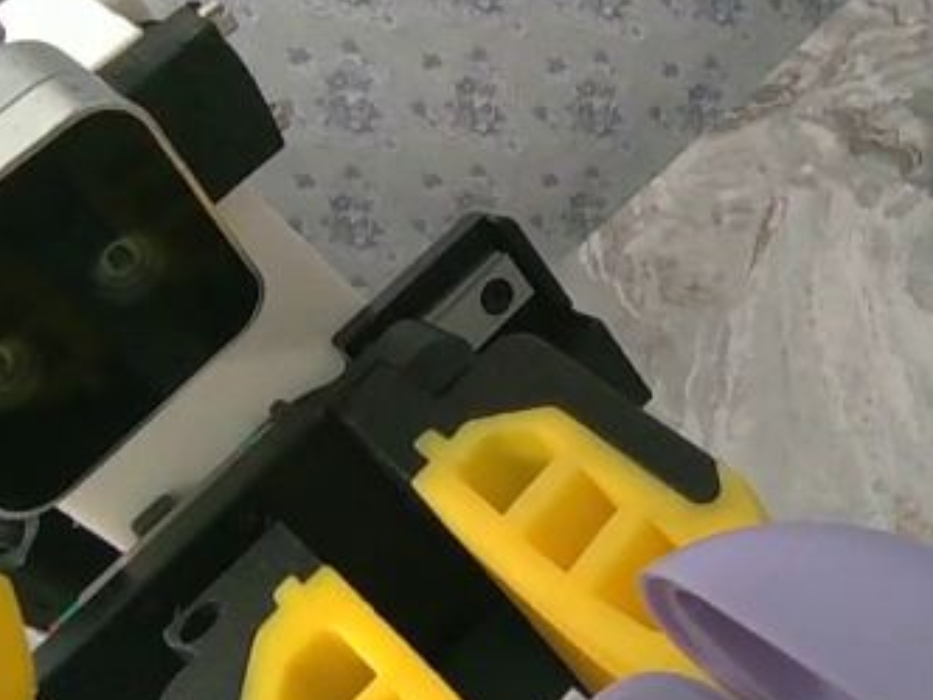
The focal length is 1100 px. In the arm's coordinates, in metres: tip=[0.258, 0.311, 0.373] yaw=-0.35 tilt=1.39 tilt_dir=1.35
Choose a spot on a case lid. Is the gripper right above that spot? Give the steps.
Case lid: at (897, 650)
Where the gripper would land: below the image
Gap right in the image ~ 0.027 m
Gap up in the image ~ -0.009 m, after correcting for the viewing angle (in raw pixels, the point is above the landing spot)
Image right, in the arm's axes = (cos(yaw), sin(yaw)) = (cos(-0.35), sin(-0.35)) = (0.939, -0.343)
Image up, in the arm's axes = (-sin(yaw), cos(yaw)) = (0.343, 0.939)
Move = gap right * image right + gap up * image up = 0.027 * (0.939, -0.343) + (-0.009) * (0.343, 0.939) = (0.022, -0.018) m
Target = tip + move = (0.258, 0.311) + (0.022, -0.018) = (0.280, 0.293) m
Length of the move = sqrt(0.022**2 + (-0.018)**2) = 0.028 m
Lined up (within 0.02 m)? 0.028 >= 0.02, so no
